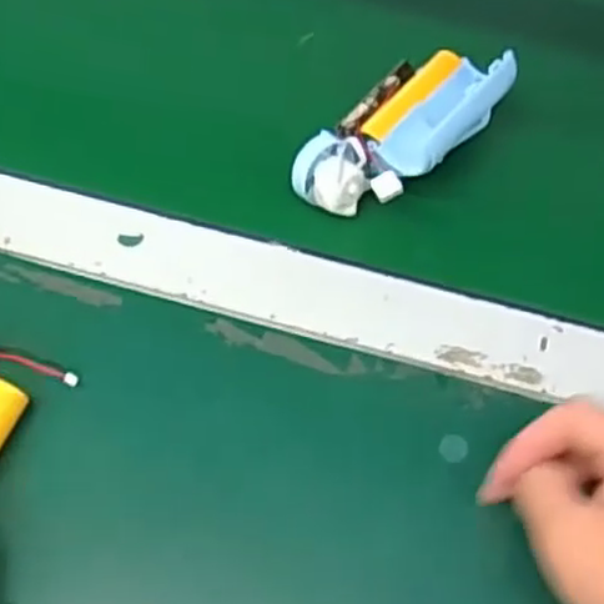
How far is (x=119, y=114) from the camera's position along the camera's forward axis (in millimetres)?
911

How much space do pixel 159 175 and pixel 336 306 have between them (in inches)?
20.99

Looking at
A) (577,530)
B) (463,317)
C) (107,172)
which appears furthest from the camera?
(107,172)

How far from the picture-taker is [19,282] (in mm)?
445

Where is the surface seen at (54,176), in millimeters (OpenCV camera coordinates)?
(-229, -116, 894)

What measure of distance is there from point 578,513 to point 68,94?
732 mm

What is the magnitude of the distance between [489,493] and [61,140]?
0.67m

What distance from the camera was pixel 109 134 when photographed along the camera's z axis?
90.6cm

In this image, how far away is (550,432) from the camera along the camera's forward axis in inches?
13.09

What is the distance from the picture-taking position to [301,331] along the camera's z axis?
418 mm

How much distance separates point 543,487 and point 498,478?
2.2cm

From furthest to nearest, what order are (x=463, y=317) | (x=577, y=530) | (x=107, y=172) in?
1. (x=107, y=172)
2. (x=463, y=317)
3. (x=577, y=530)

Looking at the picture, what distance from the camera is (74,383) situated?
0.41 m

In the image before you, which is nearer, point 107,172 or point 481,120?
point 481,120

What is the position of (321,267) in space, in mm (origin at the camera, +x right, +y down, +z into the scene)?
(11, -16, 435)

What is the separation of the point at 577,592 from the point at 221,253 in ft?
0.78

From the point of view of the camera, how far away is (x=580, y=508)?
0.31 metres

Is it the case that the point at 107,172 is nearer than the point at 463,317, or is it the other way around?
the point at 463,317

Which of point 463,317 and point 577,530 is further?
point 463,317

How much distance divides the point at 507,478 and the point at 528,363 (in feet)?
0.25

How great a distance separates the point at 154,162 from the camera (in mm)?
915

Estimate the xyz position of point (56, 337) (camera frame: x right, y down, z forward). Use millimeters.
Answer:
(-110, 18, 425)

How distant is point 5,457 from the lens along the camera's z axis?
1.304ft
